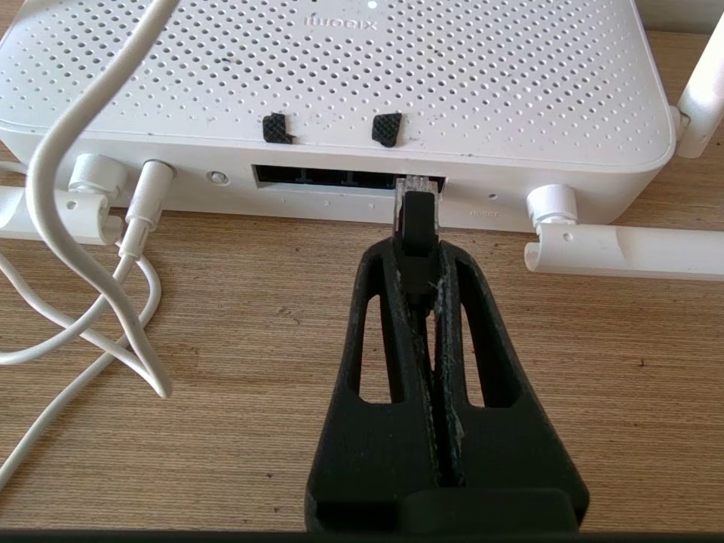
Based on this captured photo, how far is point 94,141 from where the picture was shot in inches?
5.99

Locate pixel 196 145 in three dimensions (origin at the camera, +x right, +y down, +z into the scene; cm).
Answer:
(-5.2, -3.9, 15.2)

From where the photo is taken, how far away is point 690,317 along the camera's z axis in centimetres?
16.0

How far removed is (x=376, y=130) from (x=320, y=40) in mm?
45

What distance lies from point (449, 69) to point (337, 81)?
0.038 m

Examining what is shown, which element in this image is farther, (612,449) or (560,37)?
(560,37)

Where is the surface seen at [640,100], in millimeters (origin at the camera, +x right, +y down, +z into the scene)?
(94, -58, 159)

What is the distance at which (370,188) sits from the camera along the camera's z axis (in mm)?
167

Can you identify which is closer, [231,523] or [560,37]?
[231,523]

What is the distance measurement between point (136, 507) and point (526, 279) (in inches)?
5.59

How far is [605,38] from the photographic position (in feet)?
0.557

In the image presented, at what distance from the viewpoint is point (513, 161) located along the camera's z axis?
14.9 cm

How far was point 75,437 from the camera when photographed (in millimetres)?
143

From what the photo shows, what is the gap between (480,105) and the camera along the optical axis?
15.7cm

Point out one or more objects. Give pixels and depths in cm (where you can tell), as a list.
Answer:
- ethernet cable (417, 219)
- router (321, 82): 16.1 cm

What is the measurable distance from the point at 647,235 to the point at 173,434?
0.521ft

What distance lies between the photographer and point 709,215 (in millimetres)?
182
